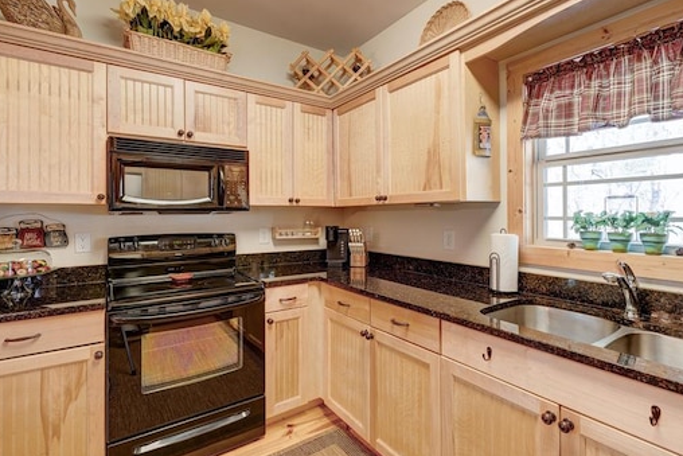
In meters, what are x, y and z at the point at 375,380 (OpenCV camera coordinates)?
(0.18, 0.77, 1.89)

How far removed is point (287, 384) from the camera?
2.25m

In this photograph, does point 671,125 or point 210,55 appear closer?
point 671,125

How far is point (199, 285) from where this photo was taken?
2.05 metres

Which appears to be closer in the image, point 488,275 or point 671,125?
point 671,125

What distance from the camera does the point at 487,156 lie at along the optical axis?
1.81m

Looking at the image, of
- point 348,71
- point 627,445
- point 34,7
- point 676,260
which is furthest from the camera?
point 348,71

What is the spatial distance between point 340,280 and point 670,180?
161 cm

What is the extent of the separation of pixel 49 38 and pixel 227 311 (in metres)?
1.59

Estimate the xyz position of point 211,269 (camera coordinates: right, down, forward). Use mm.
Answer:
(-862, 271, 2425)

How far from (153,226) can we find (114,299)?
65 centimetres

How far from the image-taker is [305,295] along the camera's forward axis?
7.50 ft

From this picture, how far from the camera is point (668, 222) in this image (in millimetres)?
1413

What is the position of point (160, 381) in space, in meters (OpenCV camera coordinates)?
(-0.88, 0.74, 1.81)

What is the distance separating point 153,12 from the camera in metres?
1.94

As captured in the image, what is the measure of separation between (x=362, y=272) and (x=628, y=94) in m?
1.68

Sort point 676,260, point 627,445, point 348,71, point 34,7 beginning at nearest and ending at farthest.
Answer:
point 627,445, point 676,260, point 34,7, point 348,71

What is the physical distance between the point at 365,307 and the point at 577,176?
1.23 metres

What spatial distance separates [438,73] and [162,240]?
187 cm

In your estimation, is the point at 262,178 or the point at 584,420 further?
the point at 262,178

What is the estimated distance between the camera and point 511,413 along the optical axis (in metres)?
1.27

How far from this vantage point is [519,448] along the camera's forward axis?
49.2 inches

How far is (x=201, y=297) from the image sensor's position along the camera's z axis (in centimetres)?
186
